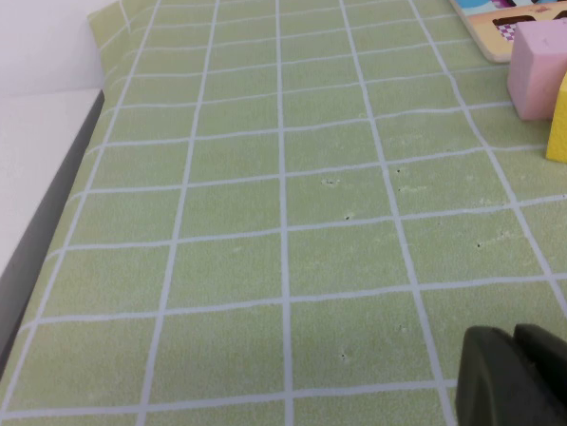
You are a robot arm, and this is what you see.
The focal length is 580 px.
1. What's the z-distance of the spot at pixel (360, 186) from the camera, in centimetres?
29.5
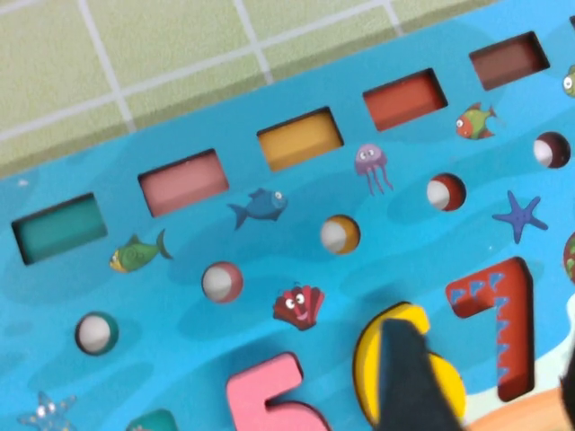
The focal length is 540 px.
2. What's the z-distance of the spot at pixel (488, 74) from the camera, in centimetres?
19.5
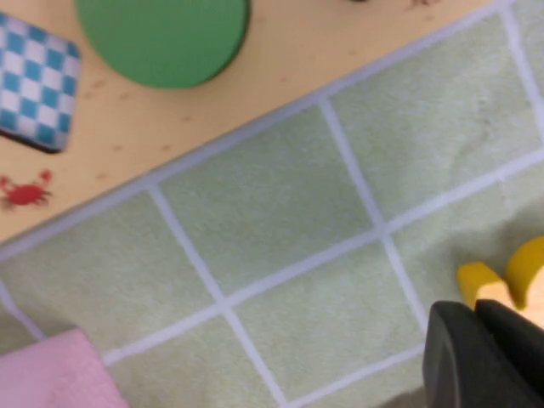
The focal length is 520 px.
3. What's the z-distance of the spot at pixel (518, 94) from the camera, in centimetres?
13.4
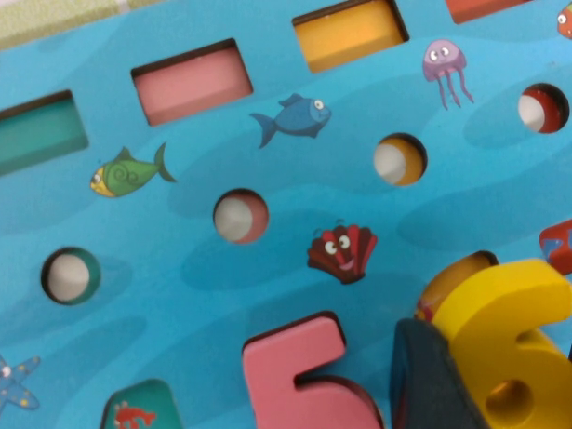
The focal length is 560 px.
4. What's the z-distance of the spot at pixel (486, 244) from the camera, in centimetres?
13.5
